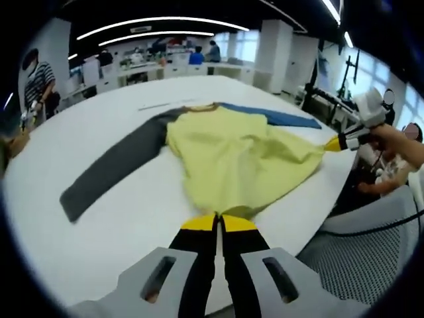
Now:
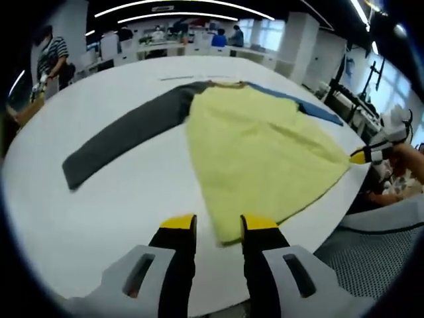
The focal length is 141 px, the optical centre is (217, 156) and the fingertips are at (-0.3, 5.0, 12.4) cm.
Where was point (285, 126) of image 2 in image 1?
[258, 140]
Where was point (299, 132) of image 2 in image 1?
[272, 144]
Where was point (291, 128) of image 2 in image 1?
[264, 141]
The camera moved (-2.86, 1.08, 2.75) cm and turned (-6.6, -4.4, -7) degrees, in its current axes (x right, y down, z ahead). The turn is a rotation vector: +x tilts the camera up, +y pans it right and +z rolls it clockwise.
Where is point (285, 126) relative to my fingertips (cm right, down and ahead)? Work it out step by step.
Match in image 1: (258, 140)
Lens distortion: too large to triangulate
Estimated depth ≈ 28.3 cm
Right of the camera ≈ 15.3 cm
Down from the camera ≈ -6.7 cm
Offset = (right, down, depth) − fingertips = (15.3, -6.7, 28.3) − (-0.3, 5.0, 12.4) = (15.6, -11.7, 15.9) cm
Between the fingers? no
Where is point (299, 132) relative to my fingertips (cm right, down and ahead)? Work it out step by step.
Match in image 1: (272, 144)
Lens distortion: too large to triangulate
Estimated depth ≈ 27.4 cm
Right of the camera ≈ 18.3 cm
Down from the camera ≈ -5.3 cm
Offset = (right, down, depth) − fingertips = (18.3, -5.3, 27.4) − (-0.3, 5.0, 12.4) = (18.6, -10.3, 15.0) cm
Between the fingers? no
